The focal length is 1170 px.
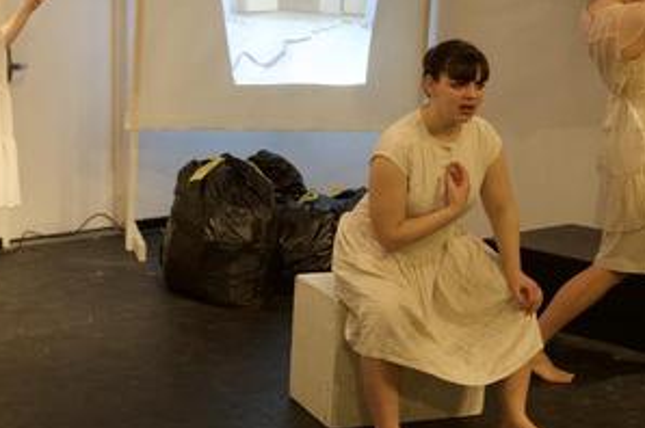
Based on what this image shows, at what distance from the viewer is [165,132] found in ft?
19.8

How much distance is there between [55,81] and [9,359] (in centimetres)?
208

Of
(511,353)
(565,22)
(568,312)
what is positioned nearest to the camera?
(511,353)

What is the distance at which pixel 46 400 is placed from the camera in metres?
3.55

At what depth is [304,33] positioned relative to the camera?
5.79 meters

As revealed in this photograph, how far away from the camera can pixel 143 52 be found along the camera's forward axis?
540cm

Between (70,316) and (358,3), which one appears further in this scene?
(358,3)

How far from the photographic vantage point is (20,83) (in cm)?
550

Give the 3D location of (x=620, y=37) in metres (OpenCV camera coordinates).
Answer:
(0.92, -0.54, 3.66)

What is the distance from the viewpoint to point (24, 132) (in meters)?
5.57

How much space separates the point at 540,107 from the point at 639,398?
2.08 m

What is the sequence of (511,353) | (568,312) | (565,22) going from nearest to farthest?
1. (511,353)
2. (568,312)
3. (565,22)

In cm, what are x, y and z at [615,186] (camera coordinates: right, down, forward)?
(95, -9, 386)

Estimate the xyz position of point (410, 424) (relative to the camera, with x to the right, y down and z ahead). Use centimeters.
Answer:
(26, 63, 353)

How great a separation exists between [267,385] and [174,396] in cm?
32

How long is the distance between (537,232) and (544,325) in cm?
92

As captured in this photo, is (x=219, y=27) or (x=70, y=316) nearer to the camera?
(x=70, y=316)

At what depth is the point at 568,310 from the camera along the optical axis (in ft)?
13.1

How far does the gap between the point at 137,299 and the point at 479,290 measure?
182cm

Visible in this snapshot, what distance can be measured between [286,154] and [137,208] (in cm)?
88

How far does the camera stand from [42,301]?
4.61 metres

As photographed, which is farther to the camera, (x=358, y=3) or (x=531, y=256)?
(x=358, y=3)

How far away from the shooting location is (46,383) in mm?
3696
